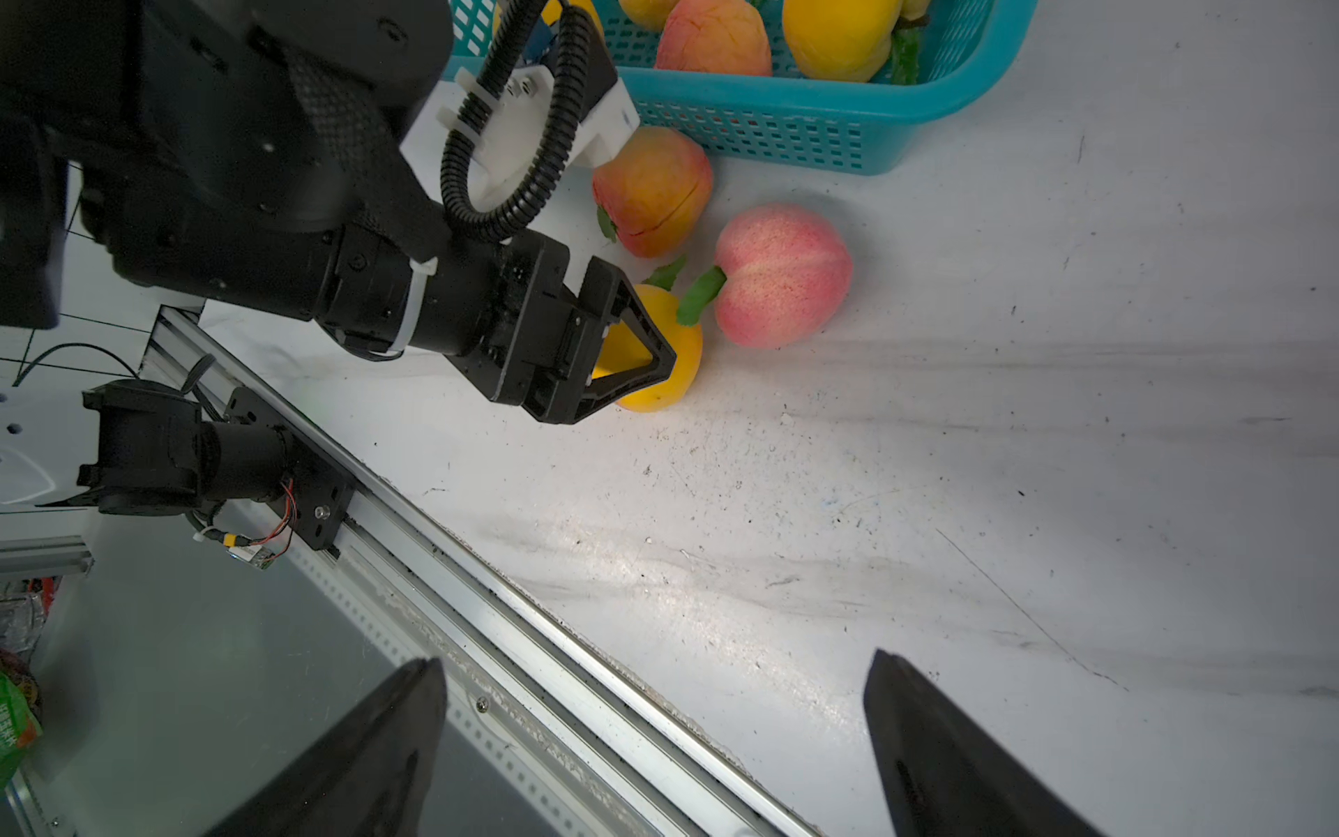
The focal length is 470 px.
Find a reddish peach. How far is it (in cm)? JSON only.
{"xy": [783, 257], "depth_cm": 23.4}
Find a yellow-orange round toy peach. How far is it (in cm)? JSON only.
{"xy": [653, 187], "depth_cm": 27.2}
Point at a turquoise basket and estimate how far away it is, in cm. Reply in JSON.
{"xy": [792, 102], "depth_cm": 19.9}
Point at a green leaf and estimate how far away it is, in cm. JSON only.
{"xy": [708, 283], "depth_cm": 25.1}
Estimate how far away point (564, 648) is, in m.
0.320
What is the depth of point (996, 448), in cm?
24.6
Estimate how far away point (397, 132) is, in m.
0.119
